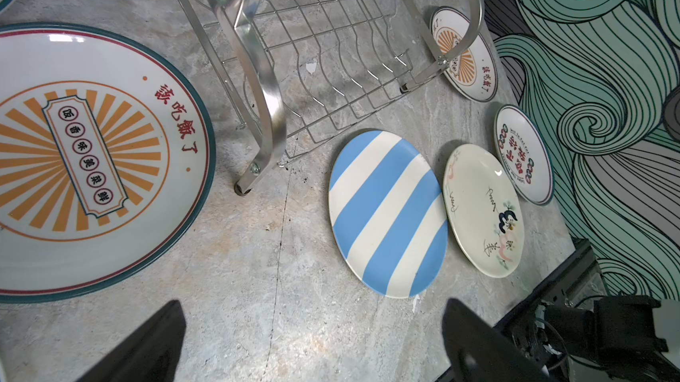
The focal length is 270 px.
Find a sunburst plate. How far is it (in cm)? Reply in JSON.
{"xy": [69, 159], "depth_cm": 21.4}
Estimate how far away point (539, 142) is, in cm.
59.3
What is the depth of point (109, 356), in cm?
6.7
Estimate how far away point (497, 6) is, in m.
0.71
